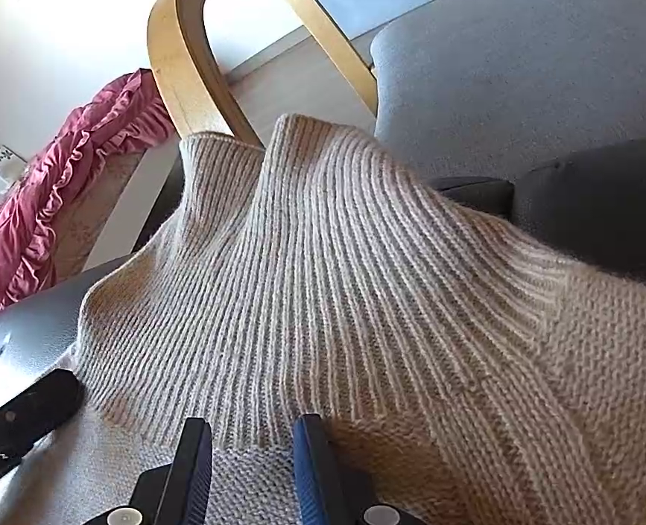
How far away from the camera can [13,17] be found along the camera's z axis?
2.195 m

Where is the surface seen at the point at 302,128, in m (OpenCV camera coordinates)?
(-0.008, -0.062, 0.208)

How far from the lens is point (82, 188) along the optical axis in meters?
1.418

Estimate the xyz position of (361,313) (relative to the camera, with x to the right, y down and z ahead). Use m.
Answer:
(0.012, 0.015, 0.142)

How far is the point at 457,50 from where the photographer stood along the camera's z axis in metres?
0.414

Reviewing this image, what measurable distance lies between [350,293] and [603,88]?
266 mm

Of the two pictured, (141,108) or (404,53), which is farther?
(141,108)

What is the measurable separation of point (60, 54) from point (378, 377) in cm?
321.3

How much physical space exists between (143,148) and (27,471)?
5.654 ft

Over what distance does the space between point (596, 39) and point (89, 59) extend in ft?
9.843

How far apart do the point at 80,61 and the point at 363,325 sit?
3.144 metres

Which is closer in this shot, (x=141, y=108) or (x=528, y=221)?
(x=528, y=221)

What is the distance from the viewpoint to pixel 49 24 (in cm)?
227.1

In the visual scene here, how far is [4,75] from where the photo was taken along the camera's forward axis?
2541 millimetres

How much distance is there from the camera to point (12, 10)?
2.149 m

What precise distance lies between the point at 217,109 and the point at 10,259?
1226mm

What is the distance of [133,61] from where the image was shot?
8.282 feet

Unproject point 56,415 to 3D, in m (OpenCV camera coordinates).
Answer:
(-0.142, 0.080, 0.208)

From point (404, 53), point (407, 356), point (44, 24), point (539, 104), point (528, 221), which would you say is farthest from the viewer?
point (44, 24)

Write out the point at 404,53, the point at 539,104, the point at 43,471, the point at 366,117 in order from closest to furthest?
the point at 43,471
the point at 539,104
the point at 404,53
the point at 366,117

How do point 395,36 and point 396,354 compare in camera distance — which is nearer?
point 396,354

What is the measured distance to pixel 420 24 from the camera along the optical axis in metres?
0.496

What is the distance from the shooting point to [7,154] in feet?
10.104
